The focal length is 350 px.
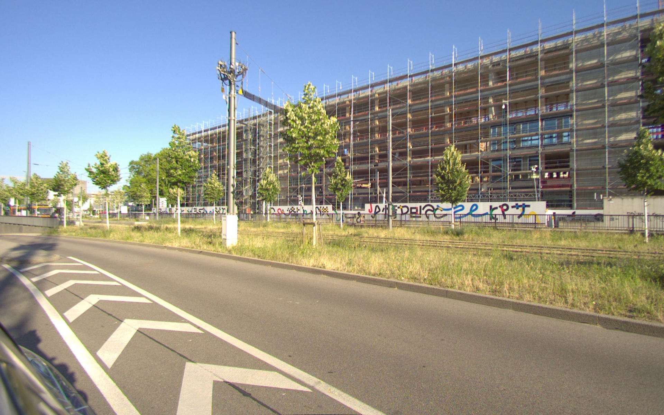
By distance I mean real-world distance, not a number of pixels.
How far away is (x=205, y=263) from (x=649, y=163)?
21772mm

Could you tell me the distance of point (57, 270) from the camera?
9139mm

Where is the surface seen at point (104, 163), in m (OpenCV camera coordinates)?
(-16.01, -2.98, 24.85)

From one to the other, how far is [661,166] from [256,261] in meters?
21.0

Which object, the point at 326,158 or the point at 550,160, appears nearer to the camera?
the point at 326,158

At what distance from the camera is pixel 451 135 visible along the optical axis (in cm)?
4629

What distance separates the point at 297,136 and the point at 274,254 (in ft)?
13.4

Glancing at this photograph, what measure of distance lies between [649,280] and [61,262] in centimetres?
1487

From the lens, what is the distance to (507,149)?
1605 inches

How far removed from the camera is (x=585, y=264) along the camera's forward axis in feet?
32.7

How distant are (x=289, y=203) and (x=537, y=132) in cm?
4008

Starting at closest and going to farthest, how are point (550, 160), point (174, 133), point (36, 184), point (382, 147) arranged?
point (174, 133) → point (36, 184) → point (550, 160) → point (382, 147)

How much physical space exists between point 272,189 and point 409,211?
16337 millimetres

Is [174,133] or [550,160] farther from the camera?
[550,160]

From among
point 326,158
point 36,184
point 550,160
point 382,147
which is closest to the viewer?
point 326,158

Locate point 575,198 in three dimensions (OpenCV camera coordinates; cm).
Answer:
(2639, -83, 3668)

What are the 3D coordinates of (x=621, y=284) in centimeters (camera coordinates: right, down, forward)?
(554, 142, 650)

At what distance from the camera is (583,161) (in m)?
36.2

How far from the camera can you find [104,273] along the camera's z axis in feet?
28.1

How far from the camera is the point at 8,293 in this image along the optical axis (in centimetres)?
656

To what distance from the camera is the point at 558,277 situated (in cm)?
740

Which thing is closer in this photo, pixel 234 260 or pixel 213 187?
pixel 234 260

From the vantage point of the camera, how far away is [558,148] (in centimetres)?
3770
